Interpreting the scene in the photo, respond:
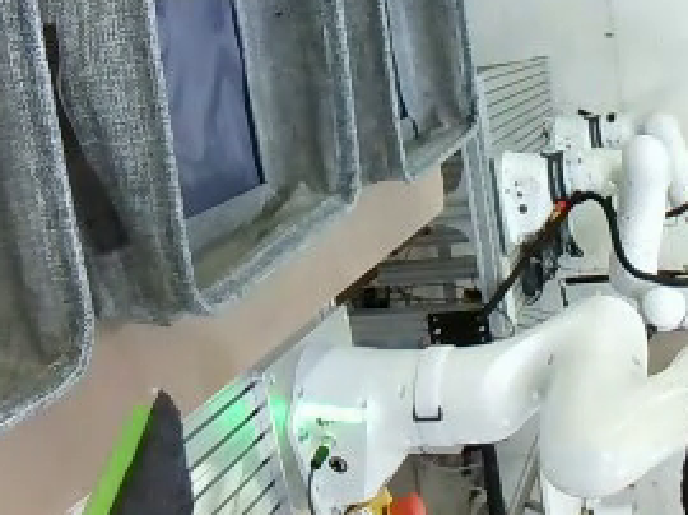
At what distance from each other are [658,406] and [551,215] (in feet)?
4.117

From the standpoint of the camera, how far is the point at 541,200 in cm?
209.6

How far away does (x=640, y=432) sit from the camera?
2.886 feet

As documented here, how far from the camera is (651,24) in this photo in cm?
342.9

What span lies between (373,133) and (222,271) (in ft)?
0.898

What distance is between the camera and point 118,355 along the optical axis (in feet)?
1.828

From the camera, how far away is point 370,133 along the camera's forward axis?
0.807 m

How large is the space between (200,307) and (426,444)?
1.920ft

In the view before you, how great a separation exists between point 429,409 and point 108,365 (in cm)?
51.8

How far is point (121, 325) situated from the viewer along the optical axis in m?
0.560

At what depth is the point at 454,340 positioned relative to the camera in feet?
7.117

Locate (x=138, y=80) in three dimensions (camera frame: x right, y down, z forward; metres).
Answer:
(-0.103, -0.087, 0.450)

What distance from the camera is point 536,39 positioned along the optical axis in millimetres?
3604

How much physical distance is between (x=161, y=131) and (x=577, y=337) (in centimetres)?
65.0

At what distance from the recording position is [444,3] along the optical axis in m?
1.030

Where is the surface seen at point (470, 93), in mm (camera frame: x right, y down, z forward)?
(148, -192, 1069)

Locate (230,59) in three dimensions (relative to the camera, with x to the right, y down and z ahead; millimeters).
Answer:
(-86, -148, 684)
